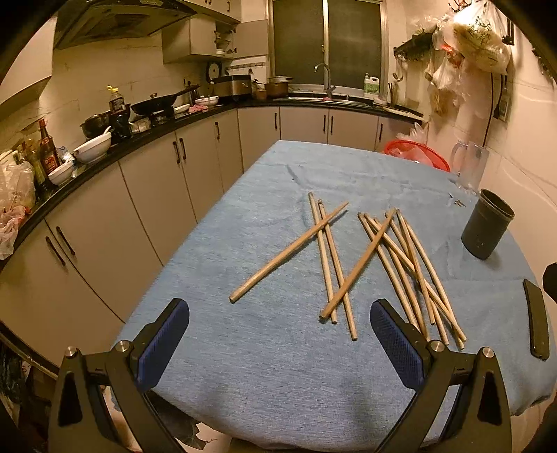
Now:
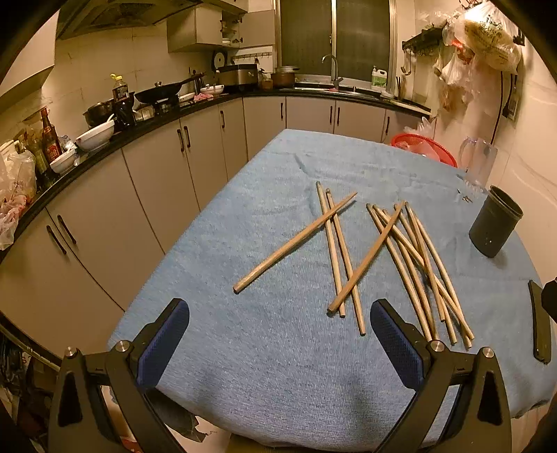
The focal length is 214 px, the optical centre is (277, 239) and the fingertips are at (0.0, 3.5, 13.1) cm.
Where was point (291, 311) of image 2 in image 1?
[284, 319]
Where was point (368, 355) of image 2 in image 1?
[359, 358]
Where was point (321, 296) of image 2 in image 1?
[313, 304]
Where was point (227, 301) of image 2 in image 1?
[223, 310]
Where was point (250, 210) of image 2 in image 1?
[244, 222]
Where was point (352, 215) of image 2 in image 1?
[344, 224]
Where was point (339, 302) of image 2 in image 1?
[331, 309]
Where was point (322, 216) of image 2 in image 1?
[314, 227]
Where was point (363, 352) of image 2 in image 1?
[355, 356]
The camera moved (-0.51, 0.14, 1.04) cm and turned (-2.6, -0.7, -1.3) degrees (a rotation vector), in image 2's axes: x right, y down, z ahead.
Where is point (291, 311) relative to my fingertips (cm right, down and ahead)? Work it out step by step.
Match in image 1: (284, 319)
Lens distortion: small
Corrected for the turn = (284, 319) rotated by (2.6, 0.7, 1.3) degrees = (285, 308)
Disparity in x = 285 - 291 = -6 px, too small to triangulate
Depth ≈ 19.1 cm
Right of the camera ≈ 1.2 cm
Down from the camera ≈ 6.7 cm
Offset = (right, down, depth) - fingertips = (1.2, 6.7, 19.1) - (0.0, 3.5, 13.1) = (1.2, 3.2, 6.0) cm
Would the fingertips close on that exact spot? no
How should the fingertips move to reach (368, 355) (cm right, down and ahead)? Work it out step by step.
Match in image 1: (359, 358)
Lens distortion: too large to triangulate
Depth ≈ 15.5 cm
Right of the camera ≈ 7.9 cm
Down from the camera ≈ 10.1 cm
Offset = (right, down, depth) - fingertips = (7.9, 10.1, 15.5) - (0.0, 3.5, 13.1) = (7.9, 6.6, 2.4) cm
Would the fingertips close on that exact spot? no
